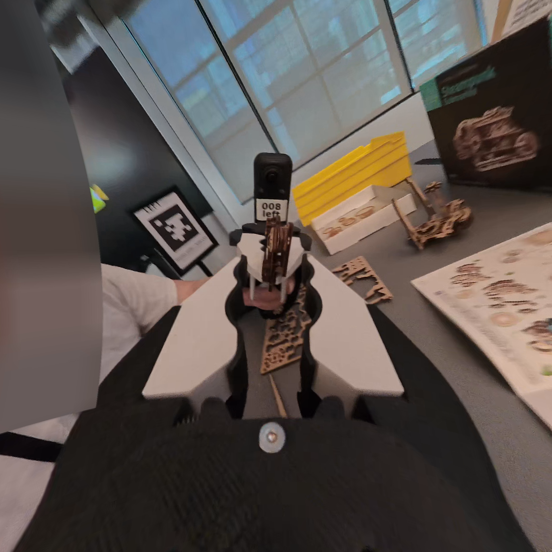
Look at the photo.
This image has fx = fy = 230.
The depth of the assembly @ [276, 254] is 16 cm.
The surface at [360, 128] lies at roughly 255 cm from the camera.
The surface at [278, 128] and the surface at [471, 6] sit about 207 cm from each other.
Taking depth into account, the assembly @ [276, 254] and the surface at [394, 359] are 10 cm apart.
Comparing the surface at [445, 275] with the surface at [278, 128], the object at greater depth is the surface at [278, 128].
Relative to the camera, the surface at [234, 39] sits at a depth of 230 cm.
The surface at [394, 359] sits 7 cm from the camera.
